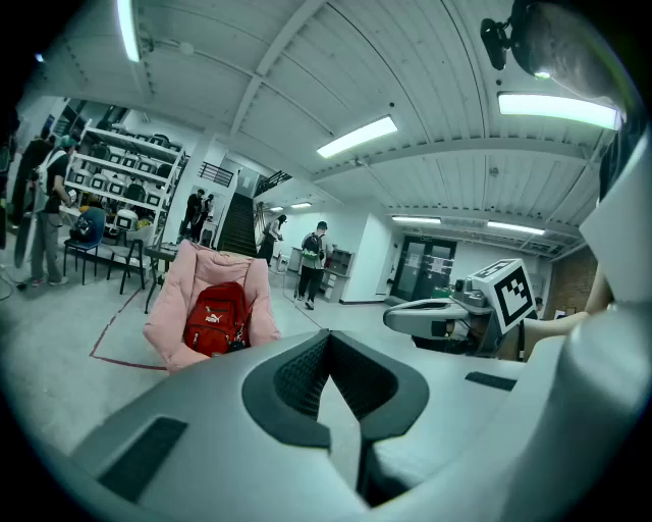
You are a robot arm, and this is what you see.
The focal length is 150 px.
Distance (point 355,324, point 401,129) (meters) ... 3.226
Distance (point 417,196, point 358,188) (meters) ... 1.422
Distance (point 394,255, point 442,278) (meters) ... 1.763
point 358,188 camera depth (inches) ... 141.9
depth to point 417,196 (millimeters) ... 3066
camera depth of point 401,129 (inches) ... 61.9
